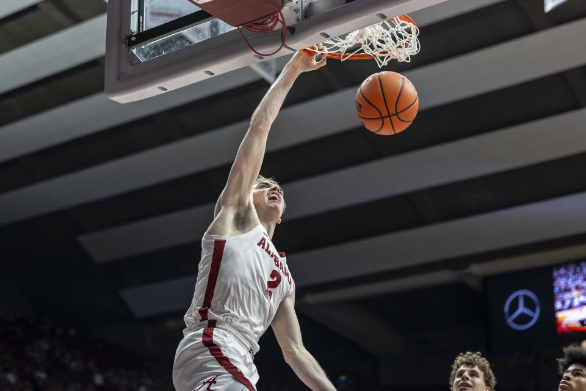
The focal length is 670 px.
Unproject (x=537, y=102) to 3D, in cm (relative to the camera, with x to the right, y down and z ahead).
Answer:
(319, -121, 873)

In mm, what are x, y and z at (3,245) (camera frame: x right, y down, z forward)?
(-5643, 969, 13031)

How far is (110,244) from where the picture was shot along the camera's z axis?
12.2 m

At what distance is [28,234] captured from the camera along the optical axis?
12.8m

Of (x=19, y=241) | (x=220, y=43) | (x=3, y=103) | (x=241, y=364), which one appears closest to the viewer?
(x=241, y=364)

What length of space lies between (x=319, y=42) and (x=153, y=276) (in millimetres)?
10489

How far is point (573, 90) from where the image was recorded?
845 cm

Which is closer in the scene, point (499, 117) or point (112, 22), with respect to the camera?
point (112, 22)

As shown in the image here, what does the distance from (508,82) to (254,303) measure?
266 inches

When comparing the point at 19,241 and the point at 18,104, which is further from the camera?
the point at 19,241

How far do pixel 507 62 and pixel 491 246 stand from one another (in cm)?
304

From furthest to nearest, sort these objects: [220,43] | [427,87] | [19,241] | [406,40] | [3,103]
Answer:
1. [19,241]
2. [3,103]
3. [427,87]
4. [406,40]
5. [220,43]

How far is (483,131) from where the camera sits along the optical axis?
29.7ft

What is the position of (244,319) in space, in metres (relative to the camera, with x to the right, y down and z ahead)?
(-0.18, 0.46, 2.48)

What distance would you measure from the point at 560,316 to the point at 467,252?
191 cm

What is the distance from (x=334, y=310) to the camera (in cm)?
1247

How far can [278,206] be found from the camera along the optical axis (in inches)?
117

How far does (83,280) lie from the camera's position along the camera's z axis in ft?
44.0

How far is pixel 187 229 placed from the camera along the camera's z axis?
11539mm

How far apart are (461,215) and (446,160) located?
1.12 metres

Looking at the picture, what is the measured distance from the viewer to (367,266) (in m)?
11.1

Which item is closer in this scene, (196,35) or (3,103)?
(196,35)

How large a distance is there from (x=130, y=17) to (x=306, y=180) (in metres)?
6.93
